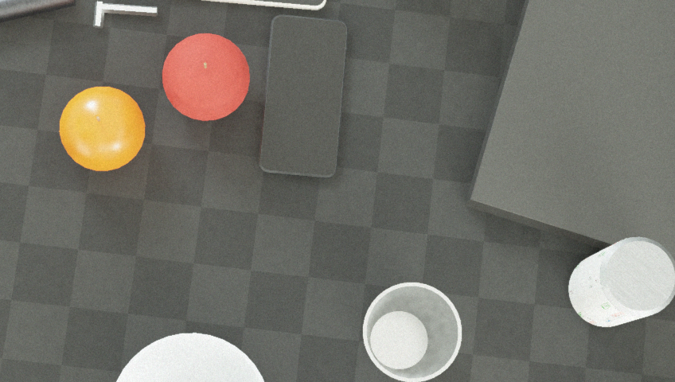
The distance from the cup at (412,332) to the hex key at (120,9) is 0.39 m.
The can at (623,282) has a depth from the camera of 1.18 m.
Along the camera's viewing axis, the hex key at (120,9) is 1.31 m out.
